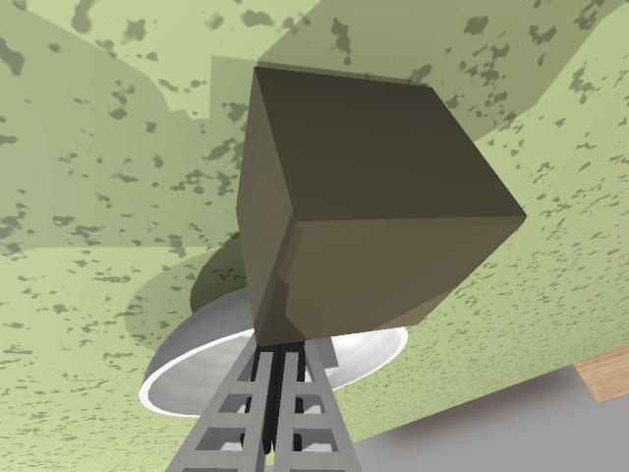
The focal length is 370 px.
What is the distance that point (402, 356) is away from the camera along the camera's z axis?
0.309 m

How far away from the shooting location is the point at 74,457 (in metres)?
0.317

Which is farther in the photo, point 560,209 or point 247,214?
point 560,209

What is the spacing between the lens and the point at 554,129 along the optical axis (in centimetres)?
12.4

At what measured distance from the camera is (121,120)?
0.085 metres

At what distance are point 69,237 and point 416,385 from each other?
0.407 meters

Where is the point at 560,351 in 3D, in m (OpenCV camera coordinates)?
(0.315, 0.148, 0.474)

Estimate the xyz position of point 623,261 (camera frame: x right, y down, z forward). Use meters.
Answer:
(0.208, 0.017, 0.249)

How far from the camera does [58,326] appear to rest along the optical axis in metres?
0.148

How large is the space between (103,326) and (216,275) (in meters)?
0.056

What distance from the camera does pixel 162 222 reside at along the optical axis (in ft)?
0.376

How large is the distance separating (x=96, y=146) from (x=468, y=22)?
0.092 m

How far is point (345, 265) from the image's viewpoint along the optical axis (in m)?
0.068

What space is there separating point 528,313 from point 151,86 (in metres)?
0.312

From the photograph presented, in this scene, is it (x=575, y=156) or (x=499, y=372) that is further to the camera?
(x=499, y=372)

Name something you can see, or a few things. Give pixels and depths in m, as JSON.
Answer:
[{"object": "cube", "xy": [359, 205], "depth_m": 0.061}]

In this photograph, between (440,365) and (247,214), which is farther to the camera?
(440,365)

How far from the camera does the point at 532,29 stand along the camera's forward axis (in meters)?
0.091
